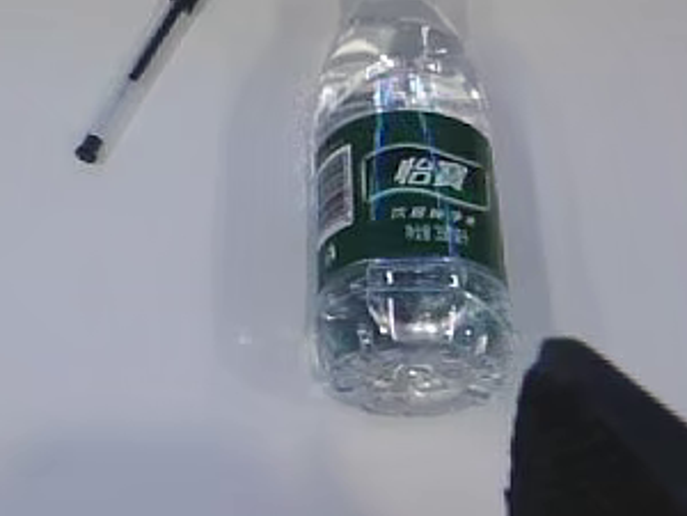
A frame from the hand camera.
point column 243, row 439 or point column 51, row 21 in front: point column 243, row 439
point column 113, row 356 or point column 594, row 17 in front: point column 113, row 356
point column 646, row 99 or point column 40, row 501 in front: point column 40, row 501
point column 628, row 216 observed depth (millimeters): 414
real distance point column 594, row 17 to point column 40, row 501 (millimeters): 281
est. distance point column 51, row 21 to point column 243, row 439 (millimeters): 203
